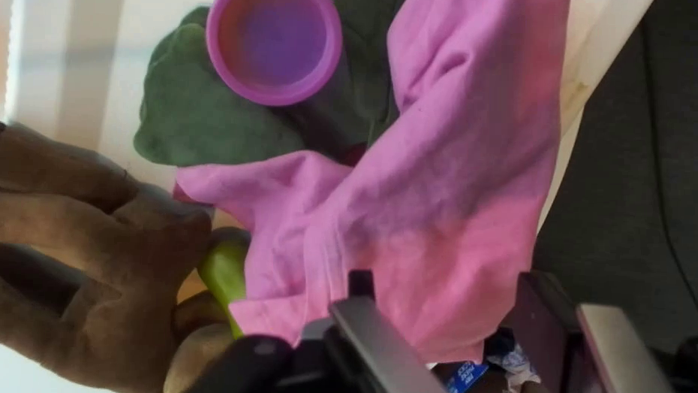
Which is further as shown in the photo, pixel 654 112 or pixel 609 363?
pixel 654 112

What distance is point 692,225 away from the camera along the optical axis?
141.6cm

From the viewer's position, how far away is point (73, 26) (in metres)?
0.250

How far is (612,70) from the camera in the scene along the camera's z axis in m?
1.204

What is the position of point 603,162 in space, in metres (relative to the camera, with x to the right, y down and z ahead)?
(0.606, -0.080, 1.323)

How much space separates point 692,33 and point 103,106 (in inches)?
49.69

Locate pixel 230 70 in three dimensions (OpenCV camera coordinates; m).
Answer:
(-0.046, -0.049, 0.217)

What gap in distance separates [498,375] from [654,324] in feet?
1.607

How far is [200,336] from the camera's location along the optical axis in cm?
31.5

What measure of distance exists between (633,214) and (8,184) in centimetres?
144.8

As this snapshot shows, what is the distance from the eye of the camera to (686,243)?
1446 mm

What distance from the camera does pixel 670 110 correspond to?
1.258 meters

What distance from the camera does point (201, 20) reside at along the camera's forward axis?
0.242m

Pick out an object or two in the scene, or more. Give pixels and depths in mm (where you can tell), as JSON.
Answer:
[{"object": "brown plush toy", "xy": [98, 255], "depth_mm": 260}, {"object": "purple-topped tub", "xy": [274, 33], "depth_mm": 216}, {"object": "pink cloth", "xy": [434, 180]}]

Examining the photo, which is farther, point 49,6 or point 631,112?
point 631,112

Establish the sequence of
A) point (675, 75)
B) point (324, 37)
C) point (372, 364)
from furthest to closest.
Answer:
1. point (675, 75)
2. point (324, 37)
3. point (372, 364)

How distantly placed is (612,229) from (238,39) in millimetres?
1426

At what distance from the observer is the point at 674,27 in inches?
45.85
